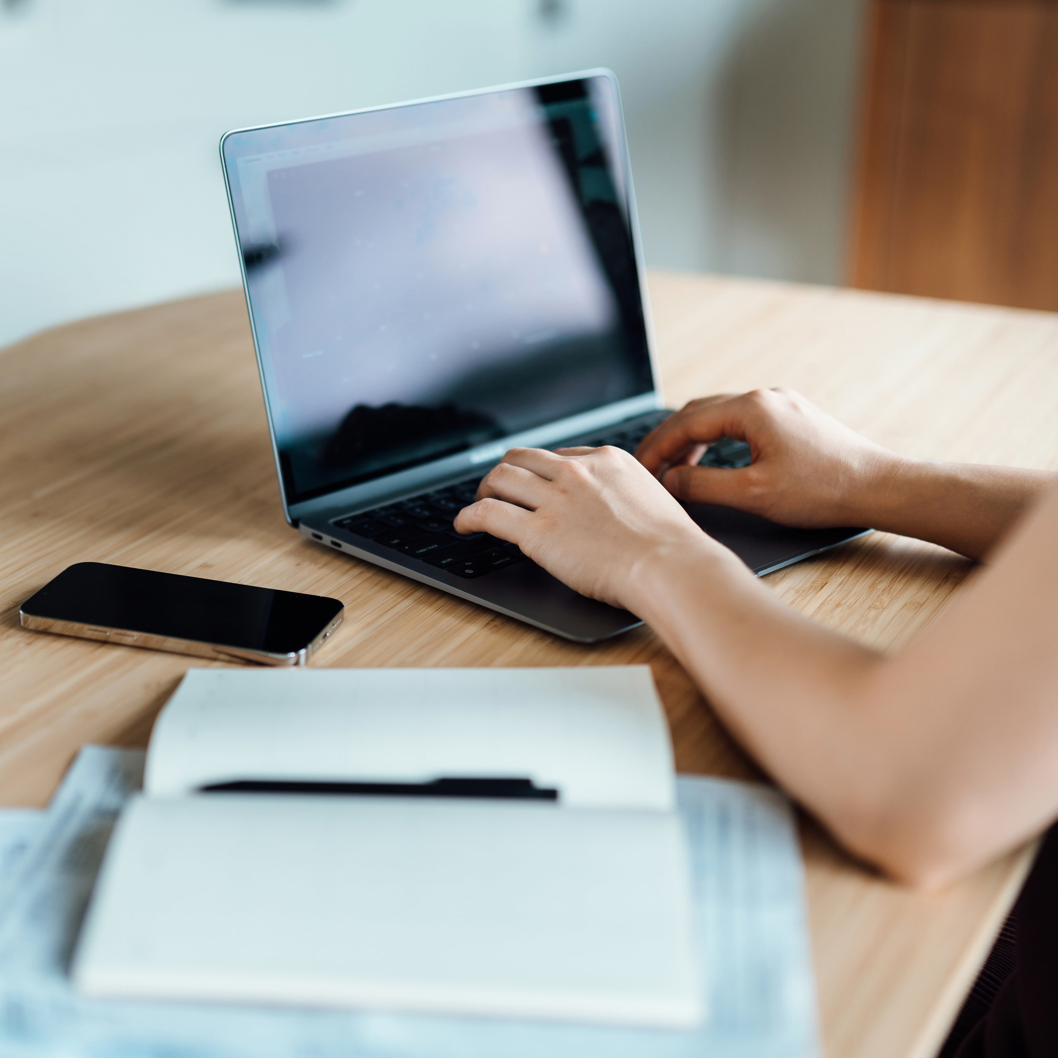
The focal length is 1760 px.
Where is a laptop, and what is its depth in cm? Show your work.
Position in the image: (455, 327)
Edge pixels: (364, 113), (588, 641)
Apparent size = sqrt((588 - 364)^2 + (641 - 113)^2) = 574 px
True size ≈ 31.9 cm
Depth = focal length * true size / apparent size = 1760 * 31.9 / 574 = 97.8 cm
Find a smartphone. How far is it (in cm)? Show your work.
Position in the image: (183, 612)
Edge pixels: (28, 600), (333, 628)
Apparent size = sqrt((333 - 28)^2 + (628 - 600)^2) = 306 px
True size ≈ 14.3 cm
Depth = focal length * true size / apparent size = 1760 * 14.3 / 306 = 82.2 cm
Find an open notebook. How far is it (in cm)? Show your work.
Position in the image: (406, 847)
Edge pixels: (110, 847), (682, 847)
Apparent size = 682 - 110 = 572 px
True size ≈ 20.3 cm
Depth = focal length * true size / apparent size = 1760 * 20.3 / 572 = 62.5 cm
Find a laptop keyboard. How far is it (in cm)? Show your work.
Position in the image: (439, 514)
Edge pixels: (353, 533), (651, 429)
Apparent size = sqrt((651 - 353)^2 + (533 - 429)^2) = 316 px
True size ≈ 16.4 cm
Depth = focal length * true size / apparent size = 1760 * 16.4 / 316 = 91.3 cm
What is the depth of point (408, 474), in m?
0.983
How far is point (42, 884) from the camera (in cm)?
64.2
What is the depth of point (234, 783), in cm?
68.4
